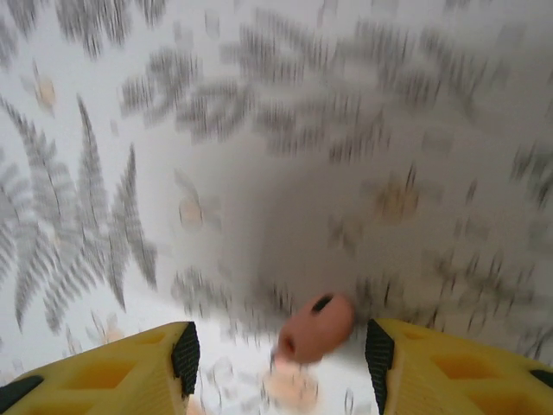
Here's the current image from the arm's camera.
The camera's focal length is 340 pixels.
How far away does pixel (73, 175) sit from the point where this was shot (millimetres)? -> 126 millimetres.
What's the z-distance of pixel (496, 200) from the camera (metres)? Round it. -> 0.08 metres.
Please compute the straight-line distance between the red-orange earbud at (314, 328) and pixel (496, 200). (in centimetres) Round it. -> 6 centimetres.
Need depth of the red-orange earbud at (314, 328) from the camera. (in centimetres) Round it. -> 9 centimetres.
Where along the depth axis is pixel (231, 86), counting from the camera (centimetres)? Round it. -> 10 centimetres.
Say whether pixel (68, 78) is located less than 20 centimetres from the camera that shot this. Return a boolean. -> True
